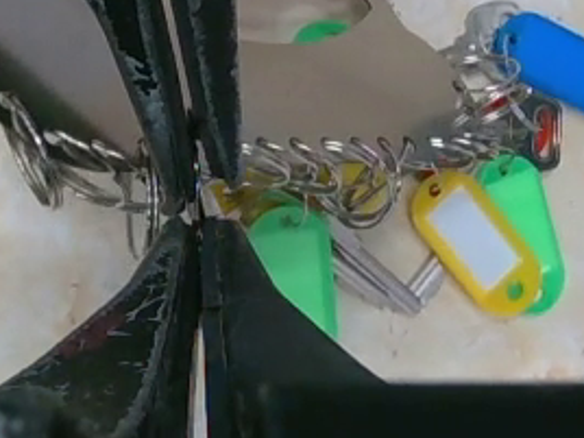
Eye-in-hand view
Input: To list the blue tag seen at [565, 66] ahead of the glossy green tag seen at [288, 236] when naming things across the image from one edge to the other, which edge, left or right, do you begin at?
Output: right
Input: With the camera looking straight north, which compass direction, east or west, leads from the blue tag seen at [565, 66] toward the glossy green tag seen at [288, 236]?
Output: west
Input: With y pointing up, when moving the mouse from the yellow tag seen at [458, 223] to the blue tag seen at [565, 66], is the vertical offset positive or negative?
Output: positive
